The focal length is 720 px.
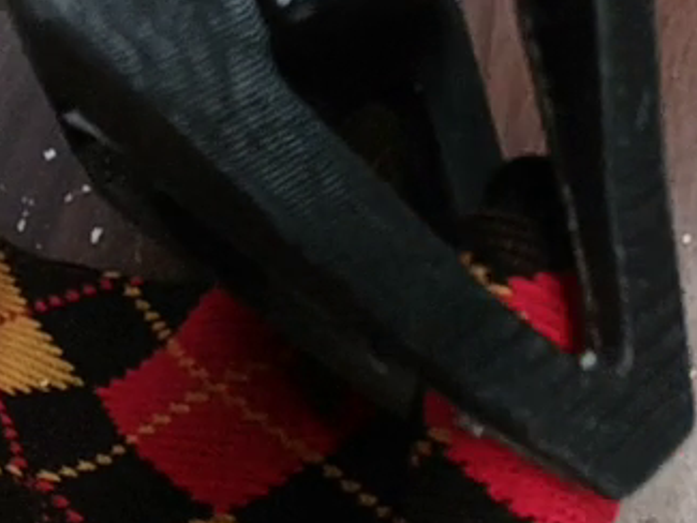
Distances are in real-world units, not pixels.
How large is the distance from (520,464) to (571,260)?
0.078 feet

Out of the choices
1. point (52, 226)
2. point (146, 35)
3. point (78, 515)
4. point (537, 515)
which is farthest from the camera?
point (52, 226)

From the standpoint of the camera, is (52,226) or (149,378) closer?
(149,378)

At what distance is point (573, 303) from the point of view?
7.5 centimetres

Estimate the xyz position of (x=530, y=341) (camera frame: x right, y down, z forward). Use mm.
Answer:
(17, 8, 66)

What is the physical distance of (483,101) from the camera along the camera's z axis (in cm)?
11.5

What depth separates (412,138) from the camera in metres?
0.113

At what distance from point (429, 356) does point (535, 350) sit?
1.1 centimetres

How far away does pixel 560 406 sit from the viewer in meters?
0.068

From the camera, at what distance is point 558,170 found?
0.241 feet

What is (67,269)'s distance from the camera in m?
0.138

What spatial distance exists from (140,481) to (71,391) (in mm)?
22

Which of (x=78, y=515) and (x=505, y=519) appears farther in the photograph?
(x=78, y=515)

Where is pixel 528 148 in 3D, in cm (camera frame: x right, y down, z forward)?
(3.5, -2.2, 13.4)

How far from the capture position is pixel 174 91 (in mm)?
48

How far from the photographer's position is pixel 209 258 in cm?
10.1

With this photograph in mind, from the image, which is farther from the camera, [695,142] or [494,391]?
[695,142]

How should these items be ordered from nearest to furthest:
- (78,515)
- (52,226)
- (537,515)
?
(537,515) < (78,515) < (52,226)

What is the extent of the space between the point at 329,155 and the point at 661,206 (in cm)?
3.8

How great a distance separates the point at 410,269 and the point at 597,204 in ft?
0.075

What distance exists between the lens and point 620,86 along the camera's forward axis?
0.066 metres

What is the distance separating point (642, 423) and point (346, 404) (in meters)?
0.053

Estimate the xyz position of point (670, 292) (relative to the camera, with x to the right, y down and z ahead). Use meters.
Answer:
(0.034, 0.004, 0.072)
